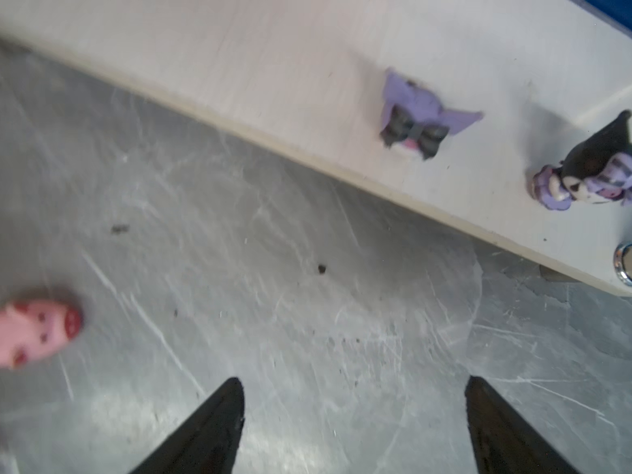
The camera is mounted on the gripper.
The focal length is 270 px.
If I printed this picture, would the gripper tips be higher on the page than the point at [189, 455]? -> Yes.
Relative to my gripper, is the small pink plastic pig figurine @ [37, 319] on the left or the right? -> To center on the small pink plastic pig figurine @ [37, 319], the arm must translate left.
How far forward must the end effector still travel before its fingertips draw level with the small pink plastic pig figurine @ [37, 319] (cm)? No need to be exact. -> Depth-wise, along the approach, the small pink plastic pig figurine @ [37, 319] lies in front of the fingers by 6cm.
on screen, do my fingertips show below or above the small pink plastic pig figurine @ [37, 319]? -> In the frame, the fingertips are below the small pink plastic pig figurine @ [37, 319].
